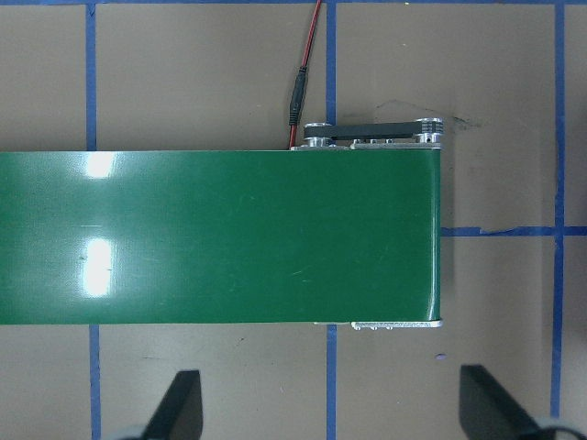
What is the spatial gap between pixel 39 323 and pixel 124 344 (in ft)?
0.298

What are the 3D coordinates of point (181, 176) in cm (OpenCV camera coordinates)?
(-10.1, -3.5, 36.3)

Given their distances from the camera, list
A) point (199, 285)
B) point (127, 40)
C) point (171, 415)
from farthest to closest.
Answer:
point (127, 40)
point (199, 285)
point (171, 415)

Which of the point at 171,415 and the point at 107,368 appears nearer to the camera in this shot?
the point at 171,415

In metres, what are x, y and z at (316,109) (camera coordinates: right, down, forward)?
(0.018, -0.109, 0.428)

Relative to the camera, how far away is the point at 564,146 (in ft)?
1.427

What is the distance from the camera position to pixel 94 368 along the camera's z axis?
0.430 metres

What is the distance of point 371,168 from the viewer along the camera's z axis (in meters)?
0.365

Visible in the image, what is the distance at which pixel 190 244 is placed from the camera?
365 mm

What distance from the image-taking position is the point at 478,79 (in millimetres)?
431

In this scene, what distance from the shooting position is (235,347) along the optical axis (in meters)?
0.433

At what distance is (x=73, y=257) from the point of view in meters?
0.362

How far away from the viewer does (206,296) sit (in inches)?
14.33

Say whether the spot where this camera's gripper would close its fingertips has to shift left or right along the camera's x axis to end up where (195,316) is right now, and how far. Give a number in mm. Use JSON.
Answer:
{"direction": "left", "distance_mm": 99}

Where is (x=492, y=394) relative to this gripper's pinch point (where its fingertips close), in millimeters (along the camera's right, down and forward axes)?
(45, -8, -37)

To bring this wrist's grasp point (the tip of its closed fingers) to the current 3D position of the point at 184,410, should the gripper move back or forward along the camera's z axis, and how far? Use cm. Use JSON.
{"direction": "back", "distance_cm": 3.6}

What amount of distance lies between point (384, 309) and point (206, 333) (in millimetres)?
184

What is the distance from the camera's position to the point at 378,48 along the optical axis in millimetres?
427

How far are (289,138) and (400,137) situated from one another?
0.112 meters

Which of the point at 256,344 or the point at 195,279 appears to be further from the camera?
the point at 256,344

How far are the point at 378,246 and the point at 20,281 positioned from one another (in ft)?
1.011

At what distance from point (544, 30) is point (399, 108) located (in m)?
0.169

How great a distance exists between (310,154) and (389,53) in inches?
5.98

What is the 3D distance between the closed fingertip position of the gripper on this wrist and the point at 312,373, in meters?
0.294

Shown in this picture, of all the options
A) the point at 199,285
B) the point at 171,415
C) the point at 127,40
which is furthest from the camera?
the point at 127,40

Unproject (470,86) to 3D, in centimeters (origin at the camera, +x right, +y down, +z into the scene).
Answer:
(17.4, -13.3, 43.1)

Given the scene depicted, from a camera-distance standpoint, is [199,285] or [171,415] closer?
[171,415]
